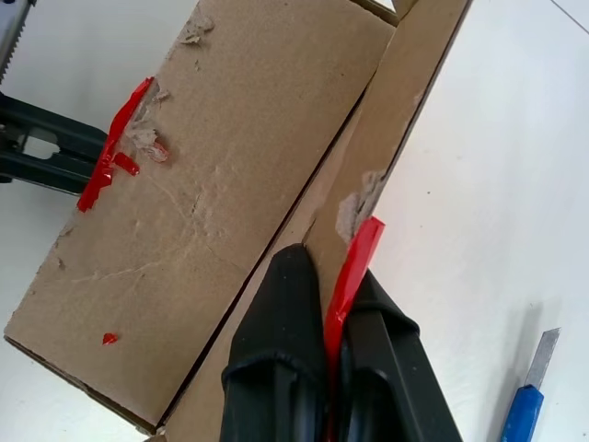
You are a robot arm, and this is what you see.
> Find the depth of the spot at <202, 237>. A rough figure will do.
around 115mm
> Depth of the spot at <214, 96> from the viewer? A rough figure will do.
around 114mm
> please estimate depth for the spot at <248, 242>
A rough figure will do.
around 117mm
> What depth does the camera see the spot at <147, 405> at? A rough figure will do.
around 112mm
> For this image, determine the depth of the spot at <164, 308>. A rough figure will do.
around 113mm
